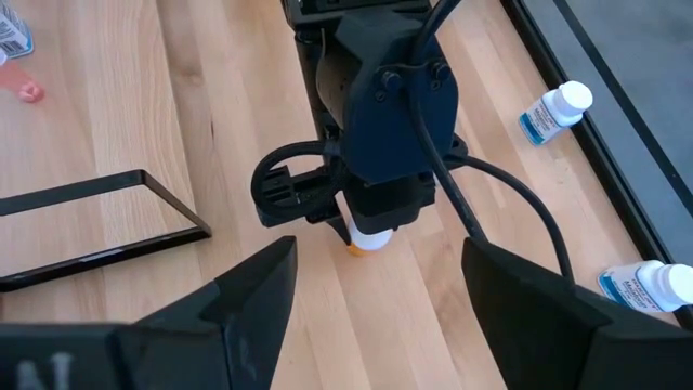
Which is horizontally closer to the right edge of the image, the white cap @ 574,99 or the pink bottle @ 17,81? the white cap
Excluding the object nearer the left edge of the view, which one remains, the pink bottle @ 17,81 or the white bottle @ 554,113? the white bottle
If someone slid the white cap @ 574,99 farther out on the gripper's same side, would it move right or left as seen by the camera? right
